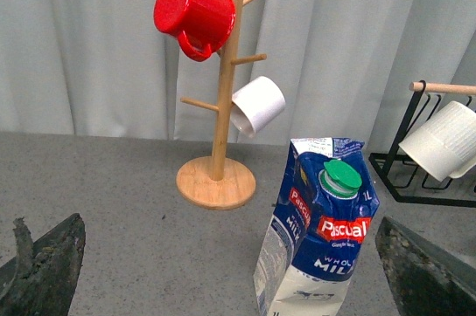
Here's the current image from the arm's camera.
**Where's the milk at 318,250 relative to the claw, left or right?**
Right

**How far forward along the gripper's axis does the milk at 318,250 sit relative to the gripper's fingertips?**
Around 13.3 cm

